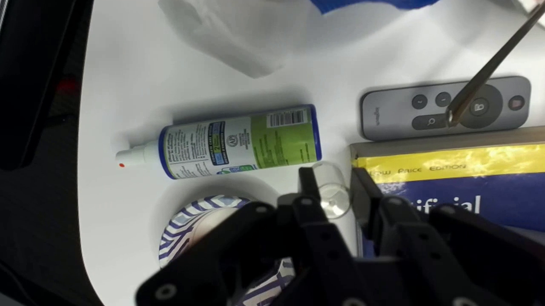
A grasp on the green-and-white labelled bottle requires a jaw opening of about 1.9 inches.
The camera is separated from the book by 9.9 inches.
The camera sees the green-and-white labelled bottle at a depth of 10.1 inches.
